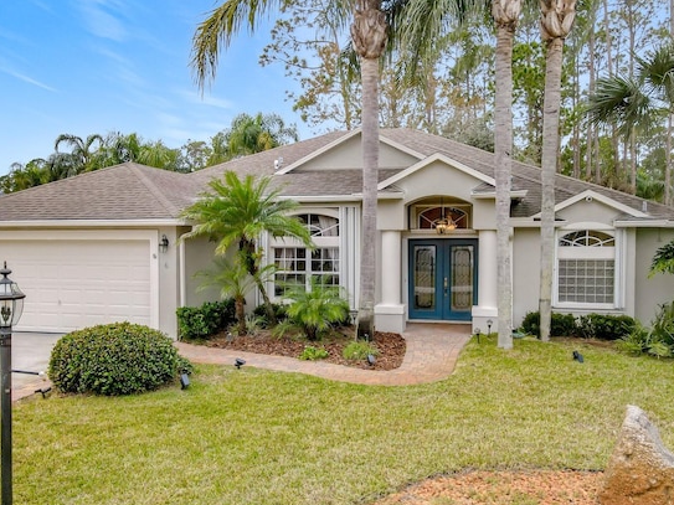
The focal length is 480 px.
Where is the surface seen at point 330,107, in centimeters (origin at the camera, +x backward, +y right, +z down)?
(-2839, -39, -863)

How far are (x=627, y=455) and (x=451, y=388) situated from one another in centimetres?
434

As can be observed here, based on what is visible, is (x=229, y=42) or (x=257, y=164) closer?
(x=229, y=42)

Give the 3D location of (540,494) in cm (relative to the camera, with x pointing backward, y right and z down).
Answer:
(-452, 191, 228)

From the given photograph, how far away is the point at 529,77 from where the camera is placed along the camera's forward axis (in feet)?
81.0

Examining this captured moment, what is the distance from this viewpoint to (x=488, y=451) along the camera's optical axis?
552 cm

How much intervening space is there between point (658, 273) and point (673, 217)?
1441mm

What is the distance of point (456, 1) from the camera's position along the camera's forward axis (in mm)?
9558

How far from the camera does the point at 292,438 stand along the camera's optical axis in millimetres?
5890

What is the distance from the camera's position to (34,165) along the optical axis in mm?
24463

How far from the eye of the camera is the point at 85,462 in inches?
209

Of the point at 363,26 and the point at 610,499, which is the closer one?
the point at 610,499

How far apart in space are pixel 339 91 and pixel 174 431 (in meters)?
24.5

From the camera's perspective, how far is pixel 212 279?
1135 centimetres

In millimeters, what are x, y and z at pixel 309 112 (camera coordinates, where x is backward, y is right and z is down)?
(-28977, -1683, -8521)

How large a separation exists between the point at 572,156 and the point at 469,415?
88.2 ft

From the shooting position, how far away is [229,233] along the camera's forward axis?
11.0 m

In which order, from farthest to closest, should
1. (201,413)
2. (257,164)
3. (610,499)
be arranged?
(257,164), (201,413), (610,499)

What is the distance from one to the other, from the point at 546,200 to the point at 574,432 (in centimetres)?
665

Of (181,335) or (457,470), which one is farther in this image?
(181,335)

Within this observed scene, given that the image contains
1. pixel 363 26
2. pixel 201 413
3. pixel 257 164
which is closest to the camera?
pixel 201 413

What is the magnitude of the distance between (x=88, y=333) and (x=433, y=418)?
5.82 metres

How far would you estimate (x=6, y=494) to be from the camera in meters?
4.02
